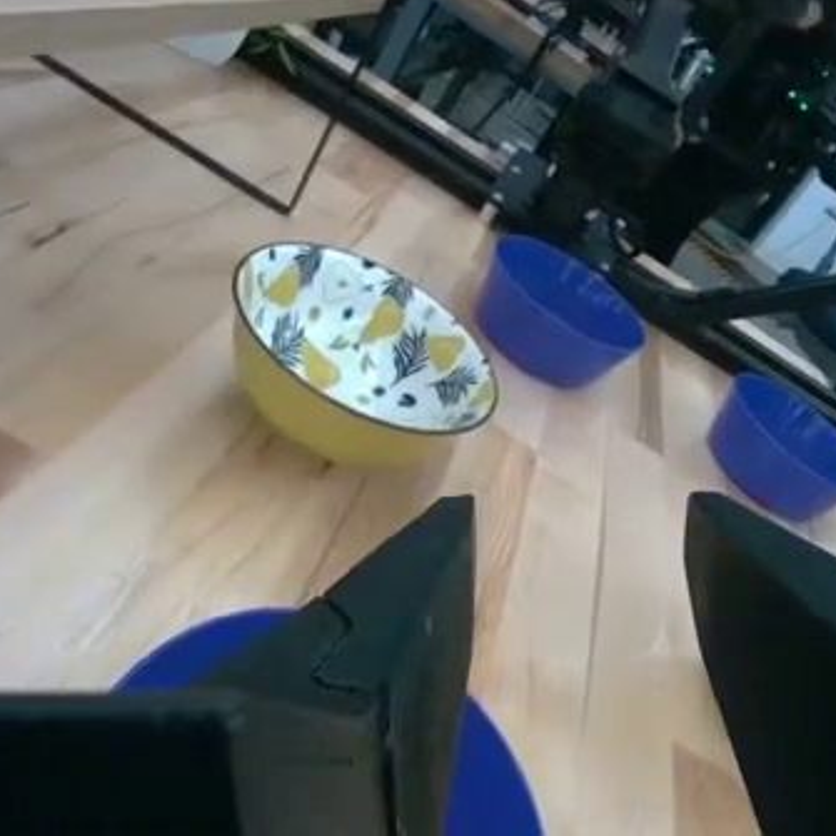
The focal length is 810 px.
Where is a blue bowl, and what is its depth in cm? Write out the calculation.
Pixel: (555, 320)
Opposite edges: (486, 275), (622, 359)
Size in pixels = √((622 − 486)² + (359 − 275)²) = 160 px
Physical size ≈ 10.1 cm
Depth = focal length × physical size ÷ size in pixels = 810 × 10.1 ÷ 160 = 51.1 cm
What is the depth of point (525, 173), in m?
0.700
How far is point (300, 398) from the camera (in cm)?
29.9
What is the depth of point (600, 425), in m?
0.522
